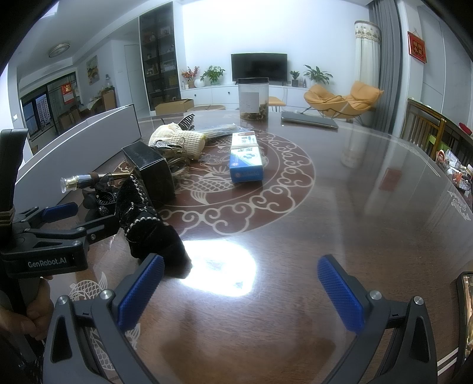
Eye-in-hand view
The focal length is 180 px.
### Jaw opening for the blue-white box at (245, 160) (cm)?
around 4.7 centimeters

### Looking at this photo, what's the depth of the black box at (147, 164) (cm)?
around 20.7 centimeters

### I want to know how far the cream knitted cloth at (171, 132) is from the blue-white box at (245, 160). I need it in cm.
around 17.6 centimeters

